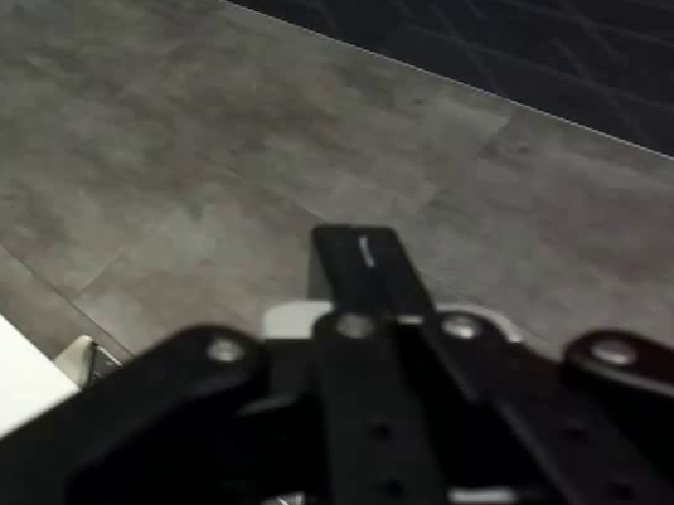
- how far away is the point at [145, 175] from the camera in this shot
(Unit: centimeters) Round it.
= 209
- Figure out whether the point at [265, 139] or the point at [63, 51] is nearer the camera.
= point at [265, 139]
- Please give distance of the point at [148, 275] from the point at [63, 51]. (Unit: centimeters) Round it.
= 97
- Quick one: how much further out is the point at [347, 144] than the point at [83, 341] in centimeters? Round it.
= 131
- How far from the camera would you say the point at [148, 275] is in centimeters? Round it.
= 188
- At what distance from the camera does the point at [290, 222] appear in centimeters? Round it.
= 190
